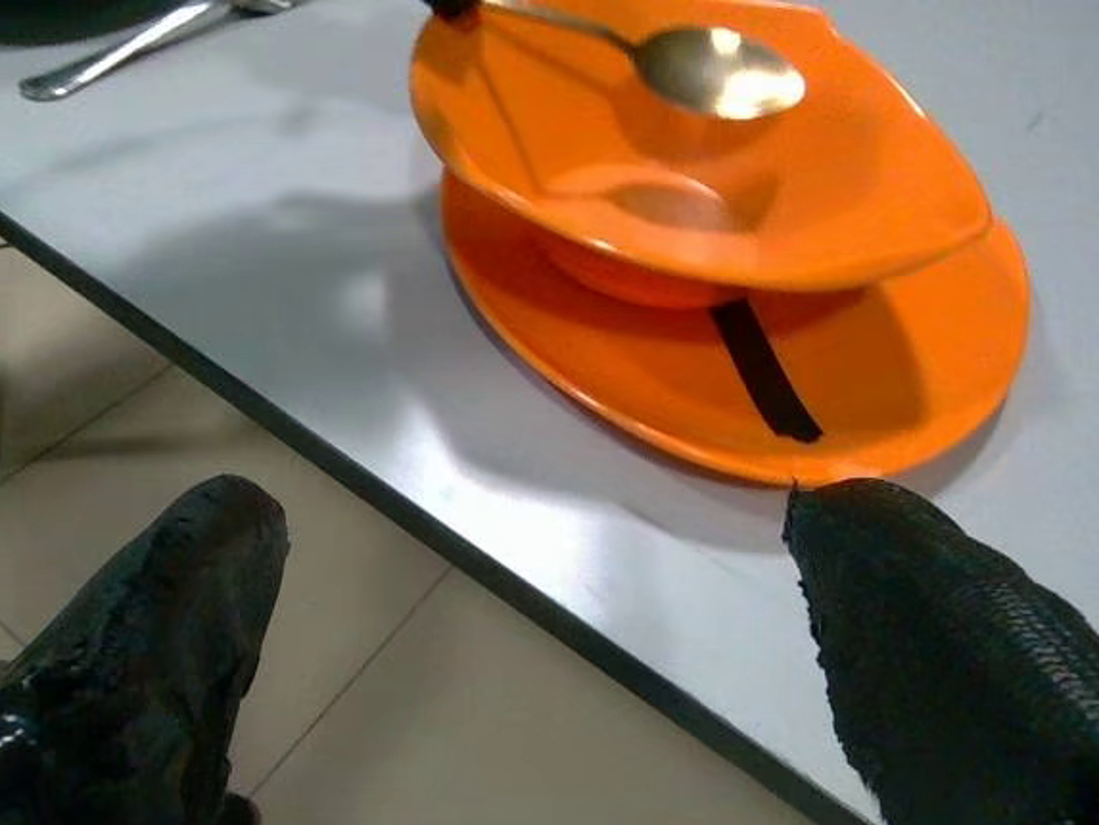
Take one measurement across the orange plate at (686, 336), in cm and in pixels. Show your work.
Physical size ≈ 17.0 cm
Opposite edges: (486, 319), (1017, 364)
Apparent size = √((1017 - 486)² + (364 - 319)²) = 533 px
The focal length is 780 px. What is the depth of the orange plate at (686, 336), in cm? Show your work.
Distance = focal length · physical size / apparent size = 780 · 17.0 / 533 = 24.9 cm
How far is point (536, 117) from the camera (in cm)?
27.8
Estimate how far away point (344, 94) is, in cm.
33.9
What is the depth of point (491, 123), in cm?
26.5
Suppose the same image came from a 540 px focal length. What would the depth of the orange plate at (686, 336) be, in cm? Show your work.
Distance = focal length · physical size / apparent size = 540 · 17.0 / 533 = 17.2 cm
